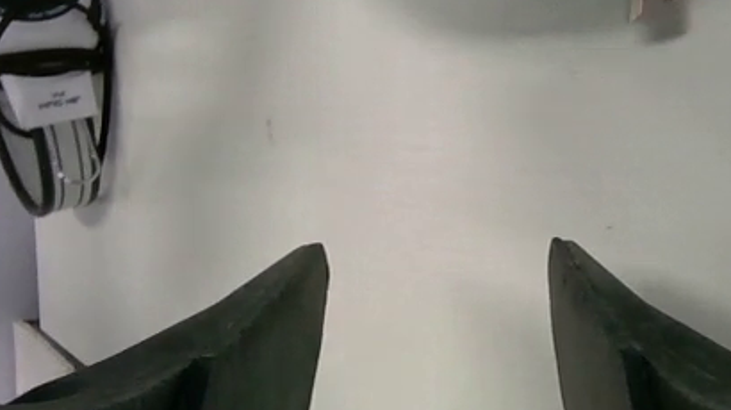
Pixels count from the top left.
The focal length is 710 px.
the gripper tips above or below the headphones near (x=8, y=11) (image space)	Below
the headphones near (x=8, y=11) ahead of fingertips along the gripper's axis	9.7 in
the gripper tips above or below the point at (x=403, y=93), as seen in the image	Below
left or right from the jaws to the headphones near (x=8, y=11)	Left
